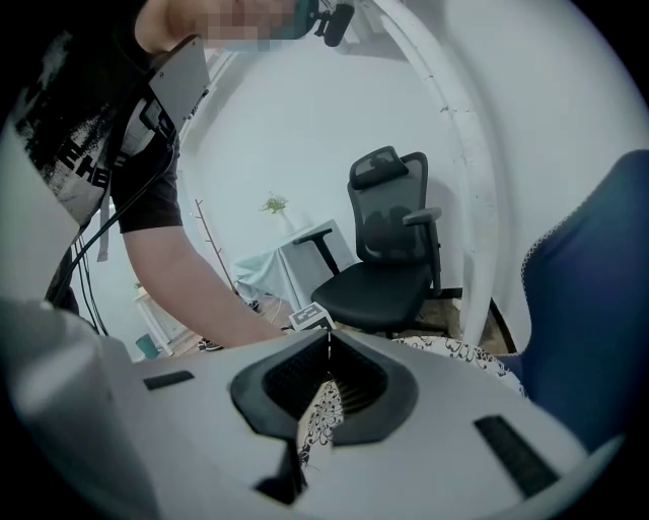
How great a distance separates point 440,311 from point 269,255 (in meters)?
1.214

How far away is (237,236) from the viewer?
1.927 metres

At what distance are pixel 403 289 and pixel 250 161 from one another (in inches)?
69.98

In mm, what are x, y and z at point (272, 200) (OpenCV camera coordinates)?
(-409, -415, 1043)

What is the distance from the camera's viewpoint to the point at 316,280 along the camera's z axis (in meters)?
0.849

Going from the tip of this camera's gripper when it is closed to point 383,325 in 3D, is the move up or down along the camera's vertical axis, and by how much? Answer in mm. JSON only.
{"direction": "down", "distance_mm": 180}

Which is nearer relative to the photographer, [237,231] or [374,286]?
[374,286]

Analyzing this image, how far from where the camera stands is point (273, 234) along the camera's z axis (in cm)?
156.2

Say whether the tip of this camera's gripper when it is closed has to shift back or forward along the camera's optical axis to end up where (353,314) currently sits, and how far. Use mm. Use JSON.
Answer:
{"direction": "forward", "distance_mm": 447}

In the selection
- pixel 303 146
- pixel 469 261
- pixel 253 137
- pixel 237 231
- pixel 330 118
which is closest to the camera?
pixel 469 261

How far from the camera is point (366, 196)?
876 mm

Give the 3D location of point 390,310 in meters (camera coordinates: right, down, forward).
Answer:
(0.219, 0.185, 0.494)

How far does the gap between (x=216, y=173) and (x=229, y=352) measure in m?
2.578

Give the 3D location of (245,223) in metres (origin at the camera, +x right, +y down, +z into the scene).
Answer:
(-1.020, -0.413, 1.738)

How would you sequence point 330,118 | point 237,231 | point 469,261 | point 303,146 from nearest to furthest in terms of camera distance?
1. point 469,261
2. point 330,118
3. point 303,146
4. point 237,231

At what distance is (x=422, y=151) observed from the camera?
726 mm

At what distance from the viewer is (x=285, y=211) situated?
42.26 inches

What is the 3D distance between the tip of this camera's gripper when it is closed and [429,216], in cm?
36.8

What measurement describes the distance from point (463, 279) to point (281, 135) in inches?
66.78

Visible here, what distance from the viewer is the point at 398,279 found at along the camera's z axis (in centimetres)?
65.8

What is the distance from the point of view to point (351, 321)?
55.7cm

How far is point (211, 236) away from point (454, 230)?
3.290 meters

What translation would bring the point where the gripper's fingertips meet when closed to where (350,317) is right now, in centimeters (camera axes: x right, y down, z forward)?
(9.3, 17.8, 45.2)

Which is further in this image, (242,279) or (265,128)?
(265,128)

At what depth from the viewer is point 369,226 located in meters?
0.903

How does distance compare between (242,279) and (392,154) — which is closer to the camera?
(392,154)

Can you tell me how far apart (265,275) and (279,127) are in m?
1.275
